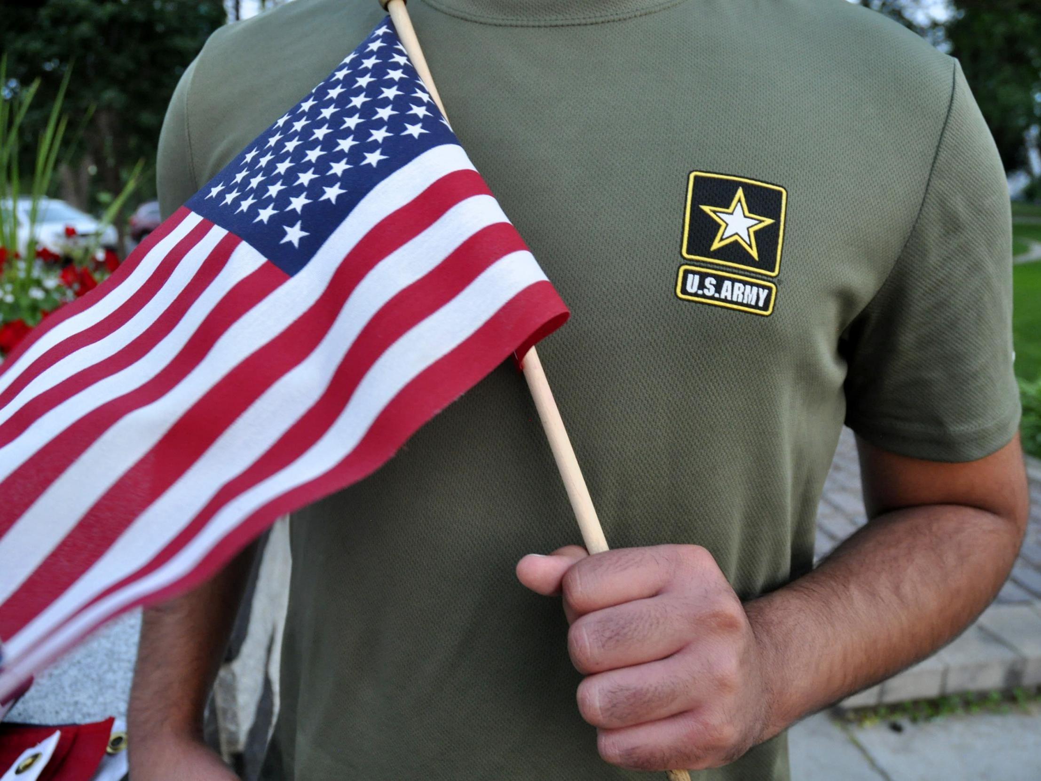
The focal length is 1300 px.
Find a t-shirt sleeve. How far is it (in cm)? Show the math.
Pixel: (944, 311)
Edges: (919, 457), (960, 70)
Size in the image = sqrt((960 - 919)**2 + (457 - 70)**2) = 389 px
True size ~ 20.5 cm
Depth = focal length * true size / size in the image = 1300 * 20.5 / 389 = 68.5 cm
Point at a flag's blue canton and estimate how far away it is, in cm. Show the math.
Pixel: (327, 153)
Edges: (233, 232), (416, 74)
Size in the image = sqrt((416 - 233)**2 + (232 - 74)**2) = 242 px
True size ~ 12.6 cm
Depth = focal length * true size / size in the image = 1300 * 12.6 / 242 = 67.7 cm
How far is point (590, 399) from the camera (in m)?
0.665
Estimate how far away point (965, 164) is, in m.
0.669
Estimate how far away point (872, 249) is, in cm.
66.2
